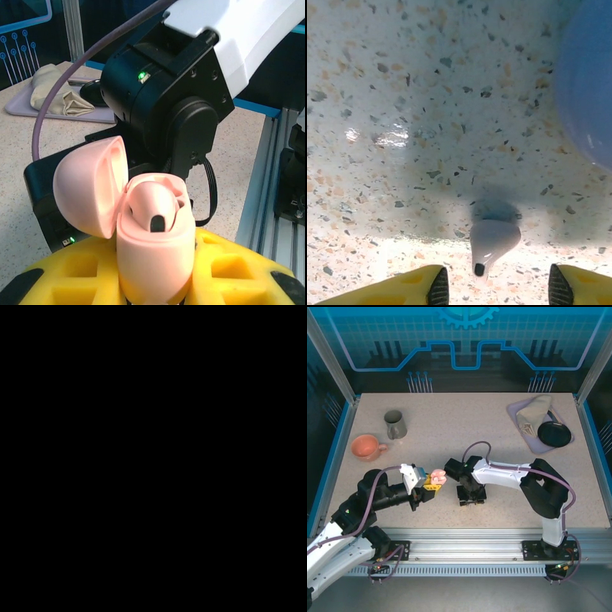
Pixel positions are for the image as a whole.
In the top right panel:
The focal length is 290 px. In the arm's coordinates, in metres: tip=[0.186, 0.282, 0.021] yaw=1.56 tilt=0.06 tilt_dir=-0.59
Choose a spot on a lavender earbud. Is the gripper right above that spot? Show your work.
Lavender earbud: at (493, 241)
Spot straight below the gripper: (498, 271)
Gap right in the image ~ -0.001 m
Gap up in the image ~ 0.011 m
Image right, in the arm's axes = (cos(yaw), sin(yaw)) = (cos(1.56), sin(1.56)) = (0.011, 1.000)
Image up, in the arm's axes = (-sin(yaw), cos(yaw)) = (-1.000, 0.011)
Move = gap right * image right + gap up * image up = -0.001 * (0.011, 1.000) + 0.011 * (-1.000, 0.011) = (-0.011, -0.001) m
Target = tip + move = (0.186, 0.282) + (-0.011, -0.001) = (0.175, 0.281) m
Length of the move = sqrt((-0.011)**2 + (-0.001)**2) = 0.011 m
Lined up (within 0.02 m)? 0.011 < 0.02, so yes
